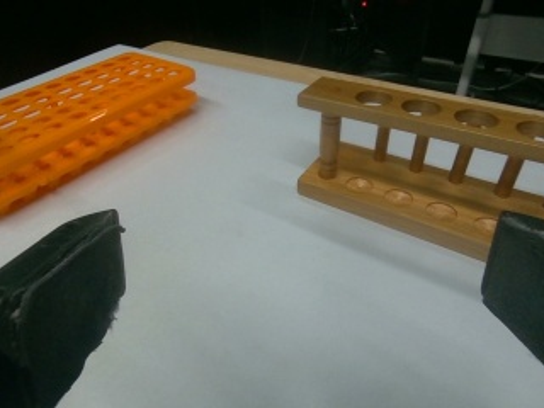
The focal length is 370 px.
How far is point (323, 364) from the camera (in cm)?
19.2
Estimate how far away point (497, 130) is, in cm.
19.5
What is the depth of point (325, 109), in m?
0.237
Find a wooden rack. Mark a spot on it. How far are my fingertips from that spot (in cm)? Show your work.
Where the fingertips would meet: pixel (293, 224), depth ≈ 11.2 cm
Wooden rack: pixel (430, 201), depth ≈ 25.9 cm
Ahead = object depth − fingertip depth = 25.9 − 11.2 = 14.7 cm
Right of the fingertips ≈ 10.8 cm
Down from the fingertips ≈ -0.8 cm
Total distance = √(ahead² + right² + down²) = √(14.7² + 10.8² + (-0.8)²) = 18.3 cm
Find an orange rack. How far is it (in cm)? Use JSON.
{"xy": [48, 131], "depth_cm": 31.6}
